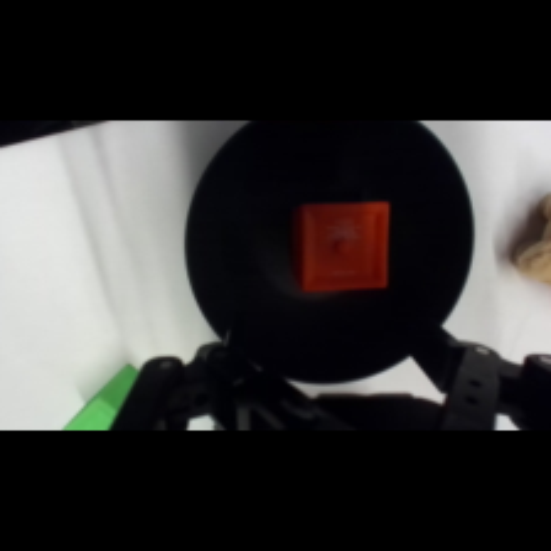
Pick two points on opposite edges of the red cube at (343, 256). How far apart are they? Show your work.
Real span ≈ 5.4 cm
Edges: (343, 202), (343, 289)
Span in the image = 289 - 202 = 87 px
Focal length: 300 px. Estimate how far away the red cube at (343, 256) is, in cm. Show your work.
Depth = focal length · real span / span in the image = 300 · 5.4 / 87 = 18.6 cm
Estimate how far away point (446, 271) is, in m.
0.193
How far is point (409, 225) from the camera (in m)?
0.214
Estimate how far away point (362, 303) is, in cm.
23.7
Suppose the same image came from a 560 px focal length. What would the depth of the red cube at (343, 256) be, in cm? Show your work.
Depth = focal length · real span / span in the image = 560 · 5.4 / 87 = 34.8 cm
